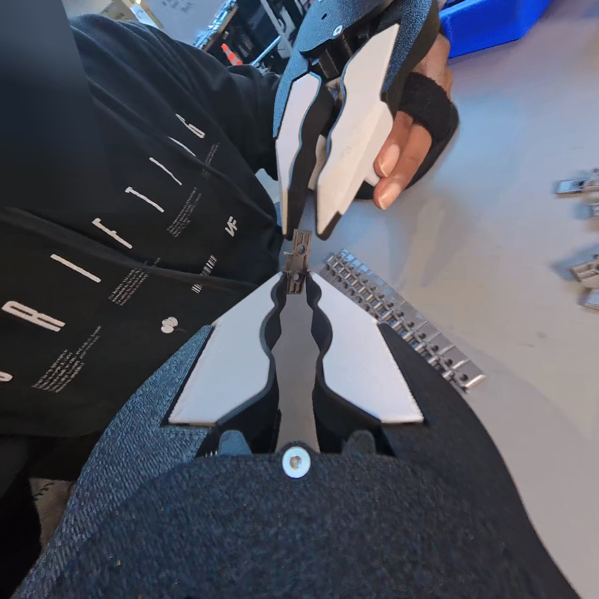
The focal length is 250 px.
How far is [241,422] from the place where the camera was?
0.217 feet

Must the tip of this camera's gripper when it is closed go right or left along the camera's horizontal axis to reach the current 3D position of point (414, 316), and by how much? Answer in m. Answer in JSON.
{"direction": "right", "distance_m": 0.089}

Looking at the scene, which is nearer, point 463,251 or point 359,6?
point 359,6

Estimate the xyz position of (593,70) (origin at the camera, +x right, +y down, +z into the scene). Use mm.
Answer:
(227, -177, 194)

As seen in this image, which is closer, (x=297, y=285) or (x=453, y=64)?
(x=297, y=285)

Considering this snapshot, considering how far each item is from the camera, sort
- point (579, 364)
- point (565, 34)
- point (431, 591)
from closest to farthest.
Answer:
point (431, 591) → point (579, 364) → point (565, 34)

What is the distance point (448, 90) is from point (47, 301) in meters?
0.330

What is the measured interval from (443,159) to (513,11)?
138 millimetres

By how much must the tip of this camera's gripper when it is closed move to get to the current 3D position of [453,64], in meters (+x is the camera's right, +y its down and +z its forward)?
(0.182, -0.263, 0.145)

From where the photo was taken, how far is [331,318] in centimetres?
9.8

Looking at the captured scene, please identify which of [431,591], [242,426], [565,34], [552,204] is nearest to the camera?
[431,591]

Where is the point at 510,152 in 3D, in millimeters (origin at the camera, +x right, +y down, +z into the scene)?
(173, -120, 206)

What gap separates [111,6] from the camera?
3219 mm

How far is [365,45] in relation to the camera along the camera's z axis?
0.416ft

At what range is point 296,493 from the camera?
4.7 centimetres

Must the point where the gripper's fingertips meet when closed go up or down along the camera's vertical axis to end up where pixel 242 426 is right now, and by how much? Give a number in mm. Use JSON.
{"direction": "down", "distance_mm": 48}

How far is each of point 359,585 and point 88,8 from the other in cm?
558.1

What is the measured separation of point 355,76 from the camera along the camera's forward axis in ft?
0.412

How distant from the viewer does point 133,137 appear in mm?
247

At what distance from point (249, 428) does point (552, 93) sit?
0.331 metres

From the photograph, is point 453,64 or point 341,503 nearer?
point 341,503

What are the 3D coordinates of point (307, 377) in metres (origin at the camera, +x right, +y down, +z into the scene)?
(0.007, 0.071, 0.230)

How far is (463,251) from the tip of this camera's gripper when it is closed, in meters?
0.135

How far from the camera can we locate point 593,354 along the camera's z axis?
12.9 cm

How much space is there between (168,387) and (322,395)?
0.044 m

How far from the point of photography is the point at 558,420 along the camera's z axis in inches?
4.98

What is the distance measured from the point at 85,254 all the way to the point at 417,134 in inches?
10.38
